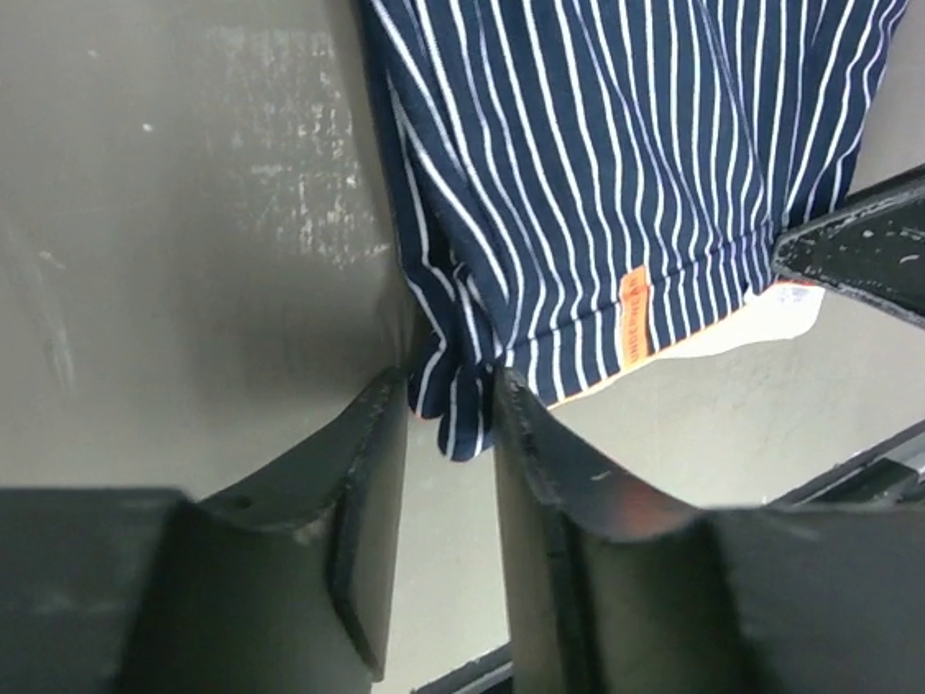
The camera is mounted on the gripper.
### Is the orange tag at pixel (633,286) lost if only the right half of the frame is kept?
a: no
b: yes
a

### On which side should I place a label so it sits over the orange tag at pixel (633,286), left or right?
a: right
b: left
a

